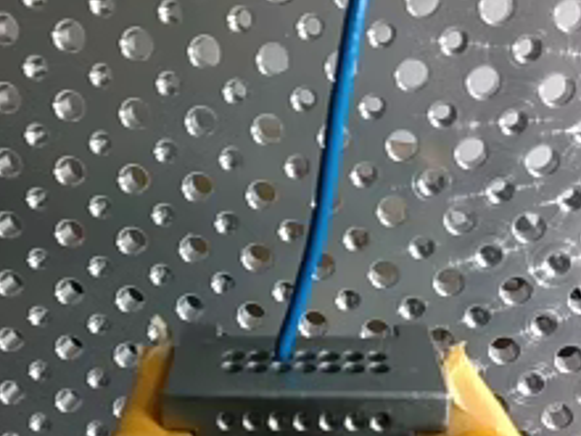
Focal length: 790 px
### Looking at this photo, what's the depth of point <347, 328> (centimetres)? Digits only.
25.1

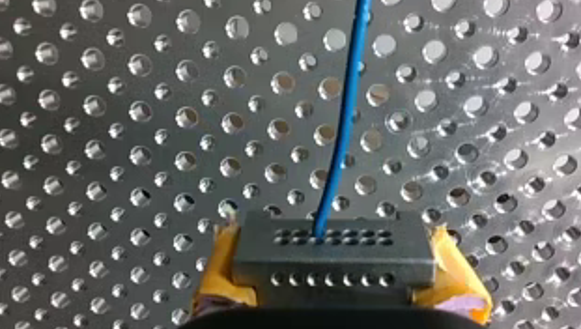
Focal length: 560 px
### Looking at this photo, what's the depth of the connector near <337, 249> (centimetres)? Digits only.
11.7

